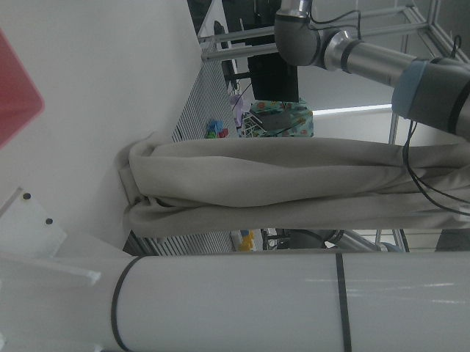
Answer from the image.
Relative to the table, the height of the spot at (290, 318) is forty centimetres.
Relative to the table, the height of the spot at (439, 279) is fifty-five centimetres.
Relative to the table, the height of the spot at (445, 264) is fifty-six centimetres.
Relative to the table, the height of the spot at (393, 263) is fifty-one centimetres.
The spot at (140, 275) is twenty-one centimetres above the table.
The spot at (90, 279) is fifteen centimetres above the table.
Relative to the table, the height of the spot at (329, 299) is forty-four centimetres.
